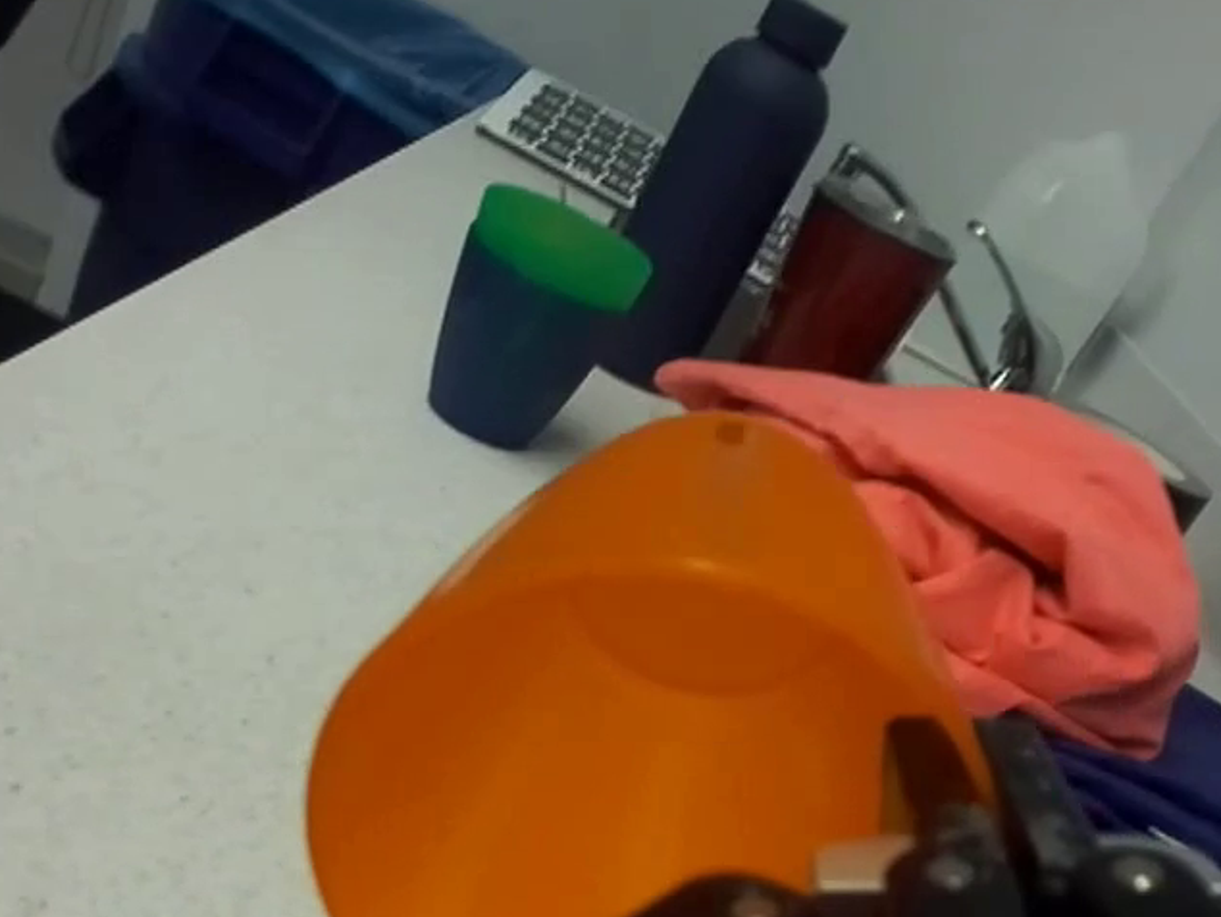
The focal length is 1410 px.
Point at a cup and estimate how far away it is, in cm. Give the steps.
Position in the image: (549, 280)
Edges: (452, 288), (595, 359)
Apparent size = √((595 - 452)² + (359 - 288)²) = 160 px
Real size ≈ 6.7 cm
Depth = focal length × real size / apparent size = 1410 × 6.7 / 160 = 59.0 cm
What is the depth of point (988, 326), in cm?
123.8
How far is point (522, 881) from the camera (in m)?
0.189
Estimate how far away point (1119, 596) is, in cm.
62.4
